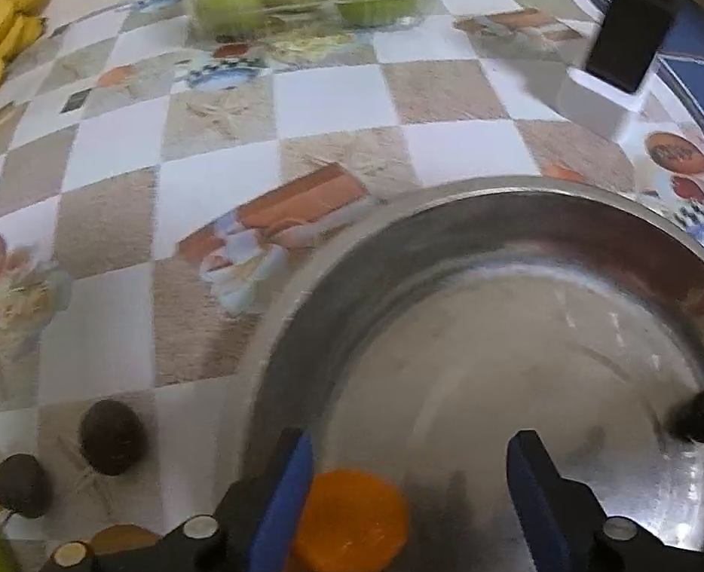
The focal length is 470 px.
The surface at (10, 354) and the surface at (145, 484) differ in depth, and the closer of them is the surface at (145, 484).
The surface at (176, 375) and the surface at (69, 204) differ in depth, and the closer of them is the surface at (176, 375).
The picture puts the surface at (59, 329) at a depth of 7.6 inches.
